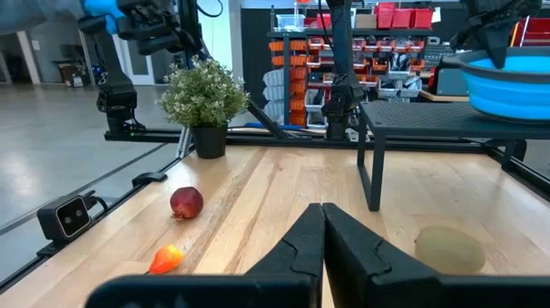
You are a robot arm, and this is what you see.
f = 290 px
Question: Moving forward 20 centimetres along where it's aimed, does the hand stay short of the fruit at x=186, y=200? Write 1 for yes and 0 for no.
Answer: 1

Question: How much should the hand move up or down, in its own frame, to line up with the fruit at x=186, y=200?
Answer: down: 14.3 centimetres

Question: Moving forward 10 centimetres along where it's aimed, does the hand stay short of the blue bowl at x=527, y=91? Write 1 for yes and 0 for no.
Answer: 1

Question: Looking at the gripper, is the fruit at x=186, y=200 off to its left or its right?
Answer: left

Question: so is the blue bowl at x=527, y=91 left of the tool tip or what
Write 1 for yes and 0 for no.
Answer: 0

